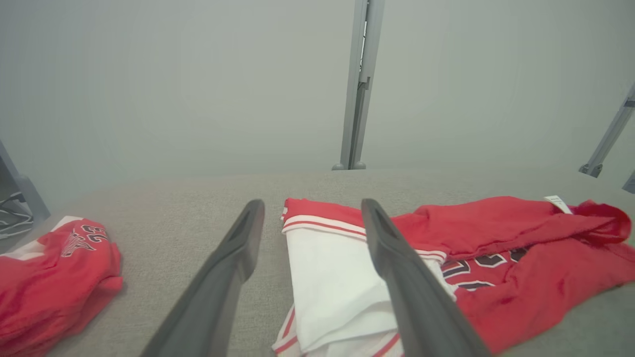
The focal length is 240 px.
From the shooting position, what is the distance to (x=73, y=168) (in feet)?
2.219

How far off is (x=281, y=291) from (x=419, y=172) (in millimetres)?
359

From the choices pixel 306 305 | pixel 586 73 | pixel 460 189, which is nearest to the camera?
pixel 306 305

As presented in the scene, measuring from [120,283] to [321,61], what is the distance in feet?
2.047

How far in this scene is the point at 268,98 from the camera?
0.660m

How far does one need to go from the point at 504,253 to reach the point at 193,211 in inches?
14.51

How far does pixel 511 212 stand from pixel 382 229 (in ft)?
0.923

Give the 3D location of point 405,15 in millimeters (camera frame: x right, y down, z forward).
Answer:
(224, -448, 608)

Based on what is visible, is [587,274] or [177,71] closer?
[587,274]

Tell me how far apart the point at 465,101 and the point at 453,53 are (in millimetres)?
153

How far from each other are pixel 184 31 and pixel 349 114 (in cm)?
46.0

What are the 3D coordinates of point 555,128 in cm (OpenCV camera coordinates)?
(83.4, -21.8, 82.1)

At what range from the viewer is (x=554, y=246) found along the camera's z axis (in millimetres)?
253

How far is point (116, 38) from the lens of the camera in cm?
54.1

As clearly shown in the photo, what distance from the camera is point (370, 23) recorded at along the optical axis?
2.007ft

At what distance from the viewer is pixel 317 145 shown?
0.748 metres

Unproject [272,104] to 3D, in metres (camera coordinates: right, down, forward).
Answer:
(-0.126, -0.236, 0.668)

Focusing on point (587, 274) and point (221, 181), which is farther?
point (221, 181)

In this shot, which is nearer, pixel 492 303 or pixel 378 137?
pixel 492 303

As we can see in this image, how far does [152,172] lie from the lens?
0.717m

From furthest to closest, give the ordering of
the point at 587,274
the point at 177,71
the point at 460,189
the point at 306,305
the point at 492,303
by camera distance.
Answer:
1. the point at 177,71
2. the point at 460,189
3. the point at 587,274
4. the point at 492,303
5. the point at 306,305

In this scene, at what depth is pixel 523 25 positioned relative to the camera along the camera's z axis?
2.113 feet

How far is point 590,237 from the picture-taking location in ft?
0.885
